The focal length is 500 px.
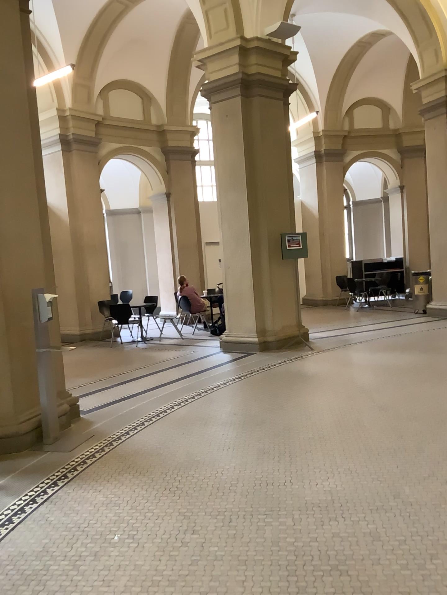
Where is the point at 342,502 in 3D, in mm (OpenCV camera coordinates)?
(686, 1203, 2887)

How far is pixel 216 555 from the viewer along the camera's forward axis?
247cm

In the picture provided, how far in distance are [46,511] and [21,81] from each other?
3.58 meters

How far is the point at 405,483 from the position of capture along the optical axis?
3.05m

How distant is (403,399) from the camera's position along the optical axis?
466cm

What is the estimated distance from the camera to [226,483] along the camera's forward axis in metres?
3.24

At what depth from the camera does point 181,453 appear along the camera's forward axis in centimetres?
381

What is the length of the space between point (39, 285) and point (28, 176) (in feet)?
3.20

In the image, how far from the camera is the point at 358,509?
2797mm

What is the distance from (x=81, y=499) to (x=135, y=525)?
542 mm

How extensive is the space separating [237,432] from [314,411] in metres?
0.80

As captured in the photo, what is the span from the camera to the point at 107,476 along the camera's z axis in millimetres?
3477

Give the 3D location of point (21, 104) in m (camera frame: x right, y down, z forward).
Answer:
(-1.79, -1.69, 4.36)

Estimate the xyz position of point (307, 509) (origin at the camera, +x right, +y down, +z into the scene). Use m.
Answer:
(0.47, 1.22, 2.84)

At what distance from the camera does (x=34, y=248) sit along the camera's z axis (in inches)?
175

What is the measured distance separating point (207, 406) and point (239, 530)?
7.47ft

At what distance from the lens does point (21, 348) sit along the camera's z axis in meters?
4.27
